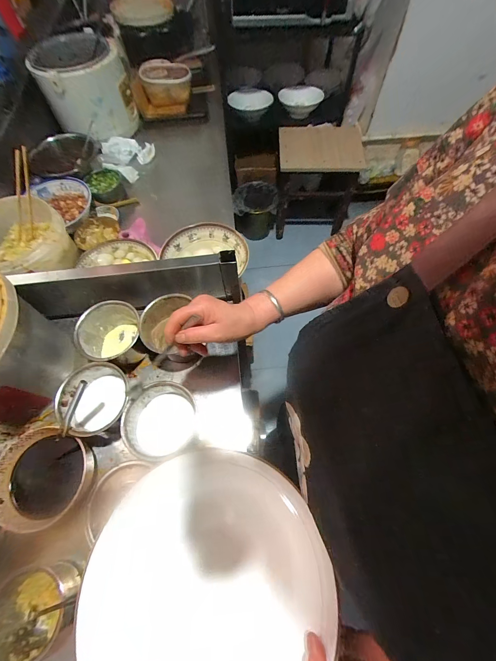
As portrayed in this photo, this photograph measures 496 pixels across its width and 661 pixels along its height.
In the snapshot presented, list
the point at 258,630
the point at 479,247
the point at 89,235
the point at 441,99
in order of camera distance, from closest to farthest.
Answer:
the point at 479,247, the point at 258,630, the point at 89,235, the point at 441,99

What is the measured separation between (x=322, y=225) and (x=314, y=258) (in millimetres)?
1503

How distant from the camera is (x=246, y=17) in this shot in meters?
1.174

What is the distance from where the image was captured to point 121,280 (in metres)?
0.561

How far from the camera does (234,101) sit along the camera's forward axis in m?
1.453

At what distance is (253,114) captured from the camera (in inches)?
54.56

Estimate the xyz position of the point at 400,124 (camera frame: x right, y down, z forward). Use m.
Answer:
(0.752, -1.014, 1.412)

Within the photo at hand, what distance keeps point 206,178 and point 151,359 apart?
4.368 ft

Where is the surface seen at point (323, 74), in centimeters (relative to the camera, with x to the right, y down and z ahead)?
(35.7, -120.9, 135.3)

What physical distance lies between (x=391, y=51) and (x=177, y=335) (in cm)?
154.9

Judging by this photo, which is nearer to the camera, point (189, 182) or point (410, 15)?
point (410, 15)

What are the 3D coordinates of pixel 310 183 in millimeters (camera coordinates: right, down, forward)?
(317, -752, 1463)

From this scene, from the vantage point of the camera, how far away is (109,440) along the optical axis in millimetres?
502

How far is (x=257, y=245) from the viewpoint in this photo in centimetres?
171.4

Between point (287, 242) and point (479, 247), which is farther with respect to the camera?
point (287, 242)

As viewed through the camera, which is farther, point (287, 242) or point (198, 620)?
point (287, 242)

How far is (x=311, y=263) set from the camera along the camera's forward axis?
400 mm

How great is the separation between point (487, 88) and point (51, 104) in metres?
1.782

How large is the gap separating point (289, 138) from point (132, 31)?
85.0 cm

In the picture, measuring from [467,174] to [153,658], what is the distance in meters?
0.475

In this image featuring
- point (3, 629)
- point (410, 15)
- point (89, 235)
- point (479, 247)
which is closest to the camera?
point (479, 247)

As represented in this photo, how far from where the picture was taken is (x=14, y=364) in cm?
46.7

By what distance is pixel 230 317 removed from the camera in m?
0.364
